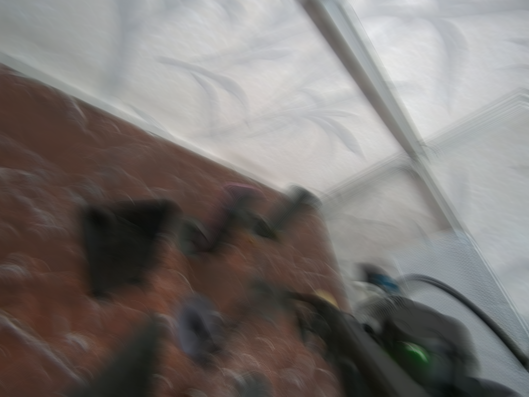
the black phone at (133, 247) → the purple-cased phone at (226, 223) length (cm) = 15.0
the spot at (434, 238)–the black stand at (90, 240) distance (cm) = 86.5
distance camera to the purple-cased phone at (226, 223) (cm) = 37.6
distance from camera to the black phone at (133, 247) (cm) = 26.1
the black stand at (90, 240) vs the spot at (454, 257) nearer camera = black stand at (90, 240)
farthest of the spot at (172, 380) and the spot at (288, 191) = spot at (288, 191)
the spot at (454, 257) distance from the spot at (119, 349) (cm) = 76.6
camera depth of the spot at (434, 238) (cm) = 71.4
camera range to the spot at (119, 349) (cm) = 6.8
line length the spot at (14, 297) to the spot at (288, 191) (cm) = 73.0
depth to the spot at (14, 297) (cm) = 22.9
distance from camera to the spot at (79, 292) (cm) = 27.3
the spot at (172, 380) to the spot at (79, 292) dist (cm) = 17.6
